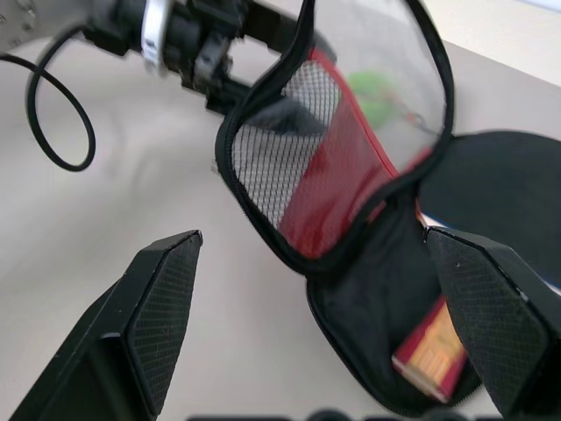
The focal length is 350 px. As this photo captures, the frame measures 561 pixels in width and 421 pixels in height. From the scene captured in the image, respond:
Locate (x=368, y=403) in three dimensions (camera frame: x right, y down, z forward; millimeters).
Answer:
(52, 109, 193)

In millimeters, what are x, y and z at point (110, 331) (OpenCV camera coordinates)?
(-29, 21, 60)

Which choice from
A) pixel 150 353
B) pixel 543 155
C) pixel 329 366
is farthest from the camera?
pixel 543 155

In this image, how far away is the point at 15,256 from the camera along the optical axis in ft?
0.800

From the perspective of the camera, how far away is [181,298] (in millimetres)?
86

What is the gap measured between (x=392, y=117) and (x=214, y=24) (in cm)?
19.9

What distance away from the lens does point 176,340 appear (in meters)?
0.081

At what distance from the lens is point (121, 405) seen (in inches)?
2.49

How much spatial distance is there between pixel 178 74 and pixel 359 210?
15.9cm

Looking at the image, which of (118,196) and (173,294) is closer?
(173,294)

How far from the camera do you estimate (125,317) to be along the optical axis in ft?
0.204

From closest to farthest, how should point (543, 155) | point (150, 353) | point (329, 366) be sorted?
point (150, 353) < point (329, 366) < point (543, 155)

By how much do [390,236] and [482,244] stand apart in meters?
0.177

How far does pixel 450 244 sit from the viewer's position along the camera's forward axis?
92 mm

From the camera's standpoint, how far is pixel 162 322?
7.3 cm

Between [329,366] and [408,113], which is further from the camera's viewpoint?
[408,113]

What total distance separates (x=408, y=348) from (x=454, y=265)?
0.139 meters

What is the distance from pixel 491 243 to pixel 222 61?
0.195 metres

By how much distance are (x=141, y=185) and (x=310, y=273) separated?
0.518 ft

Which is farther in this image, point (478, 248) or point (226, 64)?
point (226, 64)

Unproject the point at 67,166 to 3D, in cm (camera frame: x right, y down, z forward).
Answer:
(-17.4, -3.7, 28.6)

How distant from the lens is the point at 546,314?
61 mm

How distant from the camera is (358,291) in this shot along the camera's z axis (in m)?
0.227
